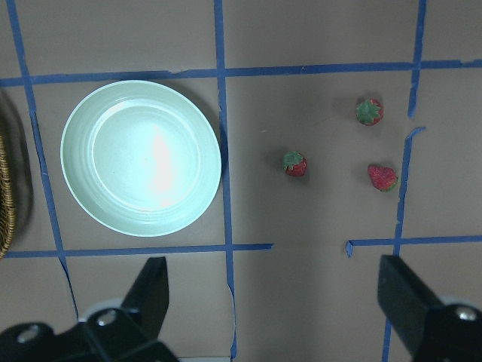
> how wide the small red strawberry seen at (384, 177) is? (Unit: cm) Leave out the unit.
3.4
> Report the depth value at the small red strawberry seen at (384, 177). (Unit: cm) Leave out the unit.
44.7
